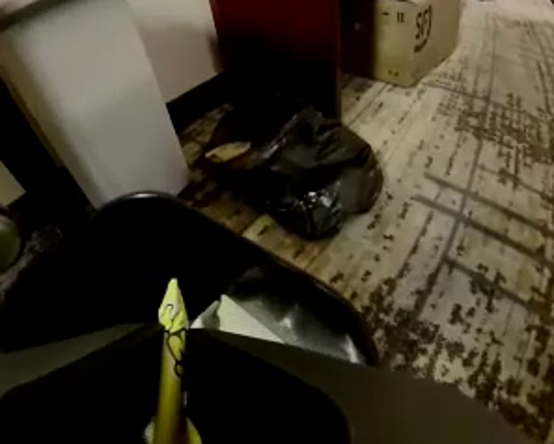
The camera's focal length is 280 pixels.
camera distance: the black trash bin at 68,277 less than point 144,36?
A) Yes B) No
A) Yes
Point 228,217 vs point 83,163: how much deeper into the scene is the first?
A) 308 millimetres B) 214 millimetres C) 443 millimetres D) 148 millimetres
B) 214 millimetres
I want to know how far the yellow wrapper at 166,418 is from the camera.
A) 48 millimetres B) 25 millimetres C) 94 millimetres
C) 94 millimetres
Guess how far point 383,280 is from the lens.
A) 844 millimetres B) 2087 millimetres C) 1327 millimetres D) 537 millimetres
D) 537 millimetres
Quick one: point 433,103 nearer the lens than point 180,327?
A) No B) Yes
A) No
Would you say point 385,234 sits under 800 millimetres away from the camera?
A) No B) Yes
B) Yes
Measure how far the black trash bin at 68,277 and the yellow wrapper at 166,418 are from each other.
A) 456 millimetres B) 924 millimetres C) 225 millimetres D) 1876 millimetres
C) 225 millimetres
